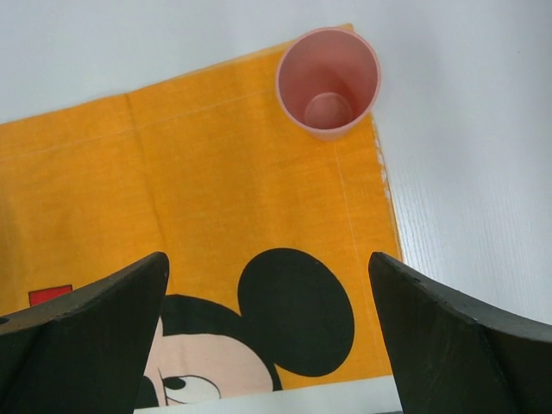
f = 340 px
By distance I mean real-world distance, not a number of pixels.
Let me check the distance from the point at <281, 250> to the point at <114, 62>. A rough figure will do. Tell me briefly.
approx 33 cm
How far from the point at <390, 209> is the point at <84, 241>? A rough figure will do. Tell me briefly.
It's about 40 cm.
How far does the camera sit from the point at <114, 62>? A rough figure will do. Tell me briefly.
It's 44 cm away.
